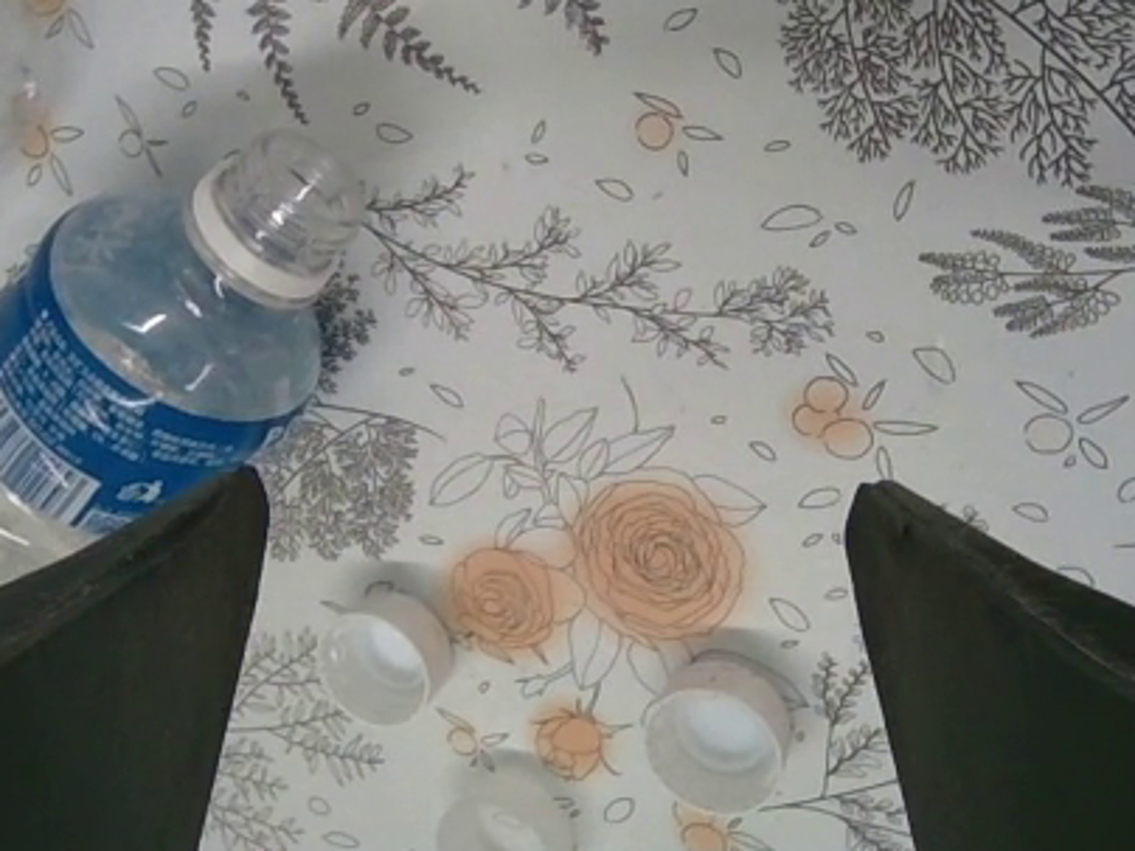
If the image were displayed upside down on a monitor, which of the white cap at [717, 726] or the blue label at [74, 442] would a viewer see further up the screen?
the white cap
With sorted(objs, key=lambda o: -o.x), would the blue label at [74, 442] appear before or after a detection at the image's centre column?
after
